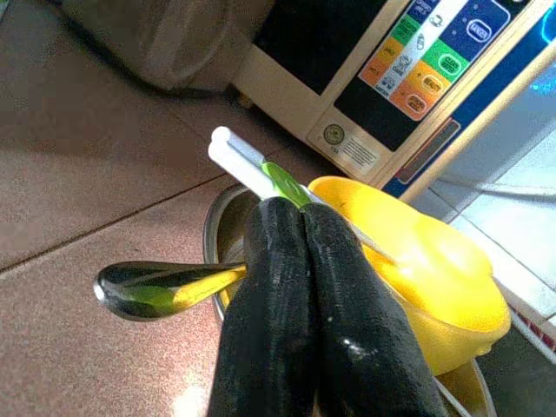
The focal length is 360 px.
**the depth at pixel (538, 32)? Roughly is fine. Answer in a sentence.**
It's roughly 254 mm from the lens.

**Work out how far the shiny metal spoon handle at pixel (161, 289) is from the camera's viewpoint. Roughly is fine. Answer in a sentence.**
That's 82 mm.

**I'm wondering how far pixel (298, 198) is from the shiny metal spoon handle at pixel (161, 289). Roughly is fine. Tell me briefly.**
57 mm

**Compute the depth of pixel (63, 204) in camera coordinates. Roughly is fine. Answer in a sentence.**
It's about 140 mm away.

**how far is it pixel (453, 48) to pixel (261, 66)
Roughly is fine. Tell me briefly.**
Roughly 159 mm.

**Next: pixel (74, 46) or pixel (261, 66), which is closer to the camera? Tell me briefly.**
Pixel (74, 46), it seems.

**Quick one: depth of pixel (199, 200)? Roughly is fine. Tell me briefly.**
196 mm or so.

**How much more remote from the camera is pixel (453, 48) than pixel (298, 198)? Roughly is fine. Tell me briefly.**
148 mm more distance.

